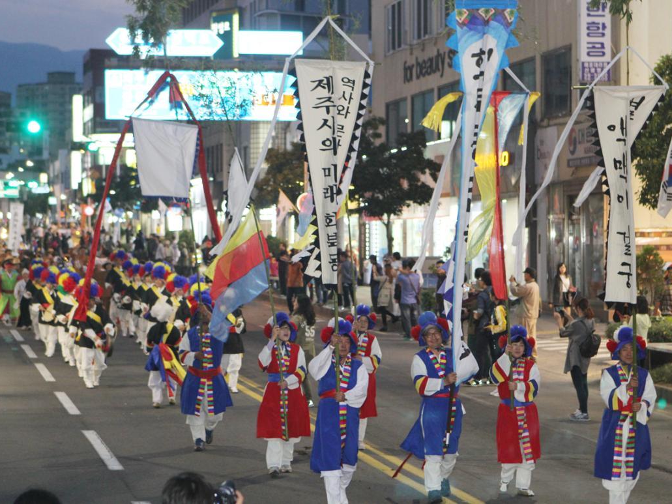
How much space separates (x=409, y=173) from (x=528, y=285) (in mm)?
14362

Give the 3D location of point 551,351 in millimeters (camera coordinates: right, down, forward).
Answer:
(4284, 1967, 23114)

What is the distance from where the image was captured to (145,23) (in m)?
32.5

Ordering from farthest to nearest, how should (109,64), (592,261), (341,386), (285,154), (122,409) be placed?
(109,64) > (285,154) > (592,261) > (122,409) > (341,386)

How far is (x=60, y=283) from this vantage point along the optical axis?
21189 mm

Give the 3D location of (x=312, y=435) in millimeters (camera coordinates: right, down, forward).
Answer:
(-284, 2223, 14096)

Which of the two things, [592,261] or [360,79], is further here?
[592,261]

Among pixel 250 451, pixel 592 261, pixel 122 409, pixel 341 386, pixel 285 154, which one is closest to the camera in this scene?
pixel 341 386

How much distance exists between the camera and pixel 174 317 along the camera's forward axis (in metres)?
16.1

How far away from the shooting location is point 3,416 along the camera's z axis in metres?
15.2

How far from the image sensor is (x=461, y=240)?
10157 mm

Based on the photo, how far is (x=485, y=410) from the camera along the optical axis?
16.2 m

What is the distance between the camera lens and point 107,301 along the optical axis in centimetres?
2733

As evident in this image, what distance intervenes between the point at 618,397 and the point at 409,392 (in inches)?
322

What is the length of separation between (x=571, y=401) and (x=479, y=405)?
142cm

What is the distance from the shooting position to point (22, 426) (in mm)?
14400

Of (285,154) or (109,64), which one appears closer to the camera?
(285,154)

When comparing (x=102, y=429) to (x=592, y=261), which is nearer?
(x=102, y=429)

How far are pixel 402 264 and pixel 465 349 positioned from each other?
17.4m

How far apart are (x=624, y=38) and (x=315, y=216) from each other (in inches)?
762

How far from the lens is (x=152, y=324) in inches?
884

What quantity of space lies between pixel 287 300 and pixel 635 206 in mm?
10106

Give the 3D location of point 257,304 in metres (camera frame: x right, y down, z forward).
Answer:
(-2.43, 1.63, 35.89)
